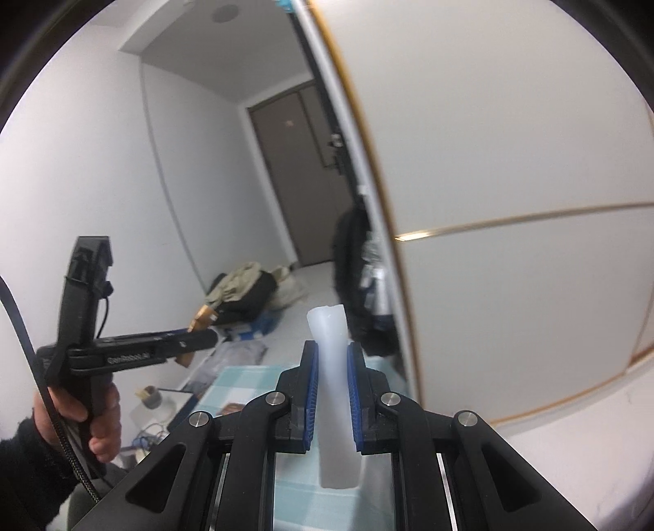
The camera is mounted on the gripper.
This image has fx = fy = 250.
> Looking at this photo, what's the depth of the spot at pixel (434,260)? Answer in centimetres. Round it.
38 centimeters
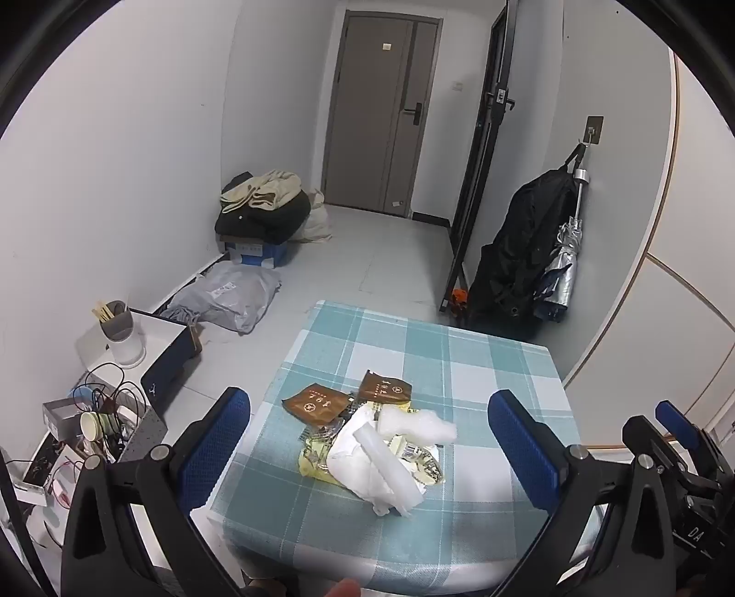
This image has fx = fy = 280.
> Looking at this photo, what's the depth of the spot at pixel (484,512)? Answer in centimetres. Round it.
22 centimeters
